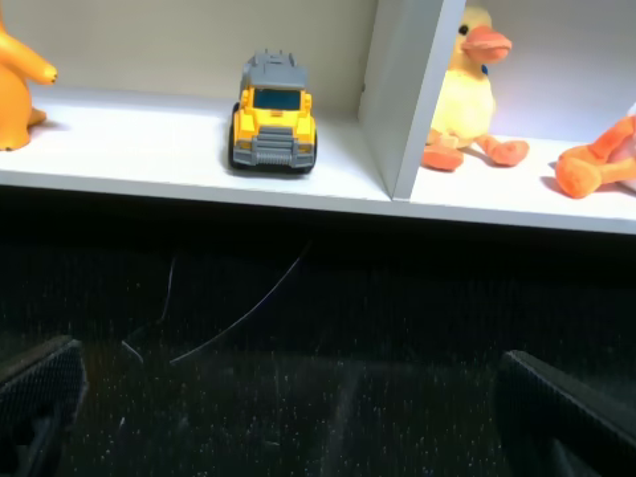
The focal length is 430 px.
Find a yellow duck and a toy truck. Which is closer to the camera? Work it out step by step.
Yellow duck: pixel (465, 107), depth ≈ 34.2 cm
Toy truck: pixel (273, 125), depth ≈ 28.1 cm
Compare the depths: 28.1 < 34.2
Answer: toy truck
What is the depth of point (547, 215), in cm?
29.6
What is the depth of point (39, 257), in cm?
36.3
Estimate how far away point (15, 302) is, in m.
0.318
